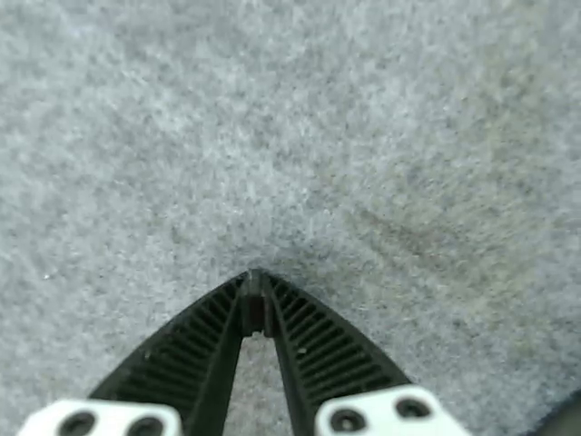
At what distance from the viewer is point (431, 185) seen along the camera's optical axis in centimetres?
11.2

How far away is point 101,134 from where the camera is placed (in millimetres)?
108

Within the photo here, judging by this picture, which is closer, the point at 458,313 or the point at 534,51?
the point at 534,51

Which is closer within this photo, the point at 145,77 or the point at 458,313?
the point at 145,77

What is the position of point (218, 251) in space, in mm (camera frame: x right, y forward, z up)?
(-18, 118, -10)

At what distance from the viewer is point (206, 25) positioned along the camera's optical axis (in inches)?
3.95

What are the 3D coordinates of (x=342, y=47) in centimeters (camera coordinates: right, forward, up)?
(1.5, 10.2, 4.1)

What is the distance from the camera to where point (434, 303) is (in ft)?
0.403

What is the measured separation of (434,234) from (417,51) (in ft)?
0.160

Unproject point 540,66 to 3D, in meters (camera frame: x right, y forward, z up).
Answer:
(0.065, 0.103, 0.037)

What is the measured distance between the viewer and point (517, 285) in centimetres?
12.1

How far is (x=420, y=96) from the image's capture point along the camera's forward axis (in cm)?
10.5

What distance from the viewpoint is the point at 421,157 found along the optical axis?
0.110 metres

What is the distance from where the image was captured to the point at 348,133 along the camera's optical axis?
0.354 feet

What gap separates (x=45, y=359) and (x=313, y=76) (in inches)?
4.57

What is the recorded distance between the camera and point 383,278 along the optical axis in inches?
4.74

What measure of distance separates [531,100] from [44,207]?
131mm

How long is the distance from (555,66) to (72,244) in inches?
5.34

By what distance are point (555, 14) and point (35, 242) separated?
0.147m

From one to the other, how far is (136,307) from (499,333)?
10.9 centimetres
